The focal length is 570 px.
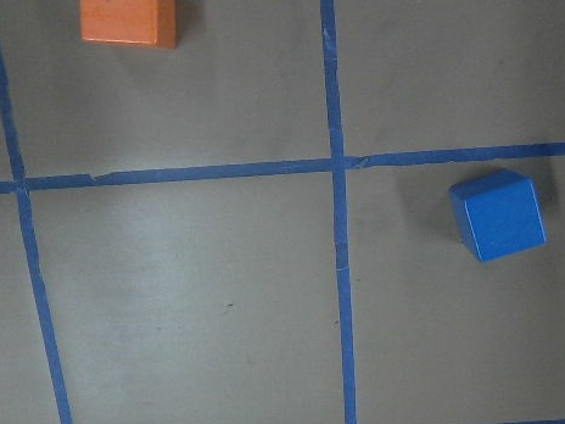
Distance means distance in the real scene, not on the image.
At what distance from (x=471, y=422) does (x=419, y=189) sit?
0.212 m

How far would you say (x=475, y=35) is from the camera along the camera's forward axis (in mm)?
406

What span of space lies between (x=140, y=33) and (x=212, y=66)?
0.210ft

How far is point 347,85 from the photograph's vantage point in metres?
0.419

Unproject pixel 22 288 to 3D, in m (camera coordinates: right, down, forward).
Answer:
(-0.210, 0.062, 0.469)

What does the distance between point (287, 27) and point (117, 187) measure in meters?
0.176

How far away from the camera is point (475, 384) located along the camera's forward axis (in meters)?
0.464

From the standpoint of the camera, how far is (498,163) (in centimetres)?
42.4

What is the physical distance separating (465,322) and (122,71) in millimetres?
330

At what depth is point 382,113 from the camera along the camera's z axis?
0.422m

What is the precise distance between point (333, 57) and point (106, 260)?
0.236m

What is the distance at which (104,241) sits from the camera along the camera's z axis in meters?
0.457

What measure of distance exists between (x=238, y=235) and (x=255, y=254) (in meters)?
0.020

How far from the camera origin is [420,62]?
0.413 m

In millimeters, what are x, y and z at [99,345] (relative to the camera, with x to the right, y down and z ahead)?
(-152, 111, 476)

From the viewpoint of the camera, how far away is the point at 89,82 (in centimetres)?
43.2

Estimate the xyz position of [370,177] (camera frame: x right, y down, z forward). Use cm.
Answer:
(6.8, -2.7, 43.2)

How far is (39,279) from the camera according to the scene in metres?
0.467

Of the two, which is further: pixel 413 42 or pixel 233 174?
pixel 233 174

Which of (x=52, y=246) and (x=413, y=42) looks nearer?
(x=413, y=42)

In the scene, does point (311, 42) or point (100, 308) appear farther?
point (100, 308)
